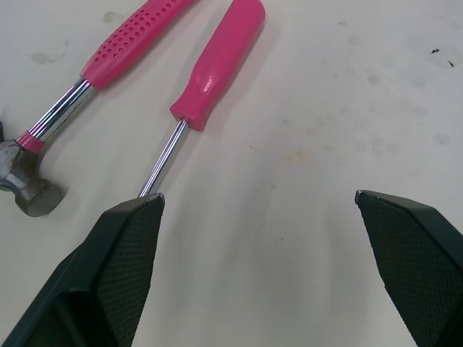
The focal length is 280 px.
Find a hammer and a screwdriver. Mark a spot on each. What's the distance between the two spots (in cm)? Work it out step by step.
Hammer: at (123, 47), depth ≈ 16.6 cm
Screwdriver: at (216, 64), depth ≈ 15.5 cm
Gap in the image plane ≈ 5.8 cm
Depth gap = 16.6 - 15.5 = 1.1 cm
Straight-line distance = √(gap in the image plane² + depth gap²) = √(5.8² + 1.1²) = 5.9 cm
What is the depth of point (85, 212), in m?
0.150
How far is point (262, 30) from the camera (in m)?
0.178
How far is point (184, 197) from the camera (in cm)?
14.9
